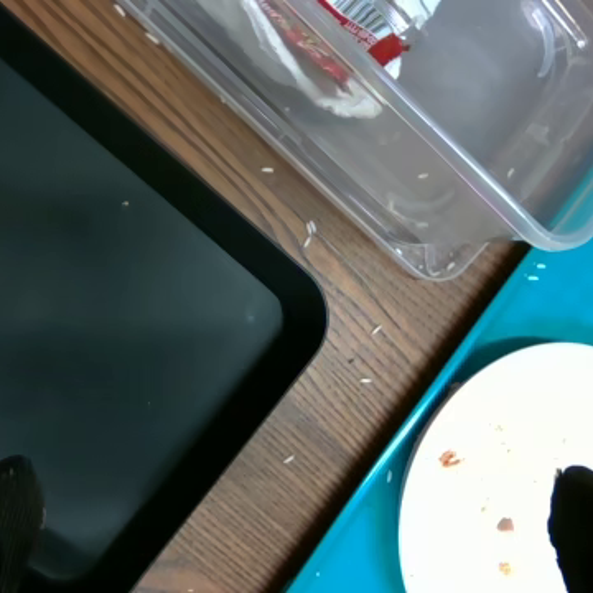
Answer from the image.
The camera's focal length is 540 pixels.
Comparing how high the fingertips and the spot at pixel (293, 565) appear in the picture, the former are higher.
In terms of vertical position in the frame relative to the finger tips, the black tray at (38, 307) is further up.
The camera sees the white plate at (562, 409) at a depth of 300 millimetres.
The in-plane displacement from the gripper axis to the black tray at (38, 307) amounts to 116 millimetres left and 37 millimetres down.
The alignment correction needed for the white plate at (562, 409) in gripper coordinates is 149 millimetres right and 116 millimetres down.
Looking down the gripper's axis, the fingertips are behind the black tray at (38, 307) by 142 millimetres.
